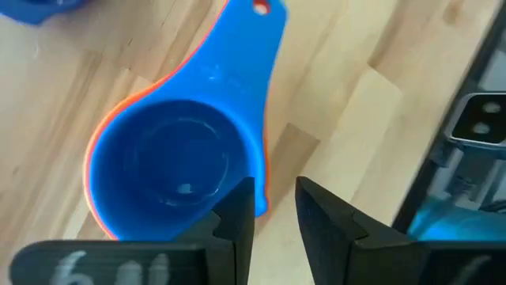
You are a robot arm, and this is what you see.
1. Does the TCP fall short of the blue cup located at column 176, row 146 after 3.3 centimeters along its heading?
Yep
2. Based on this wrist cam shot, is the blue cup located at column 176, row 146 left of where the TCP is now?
Yep
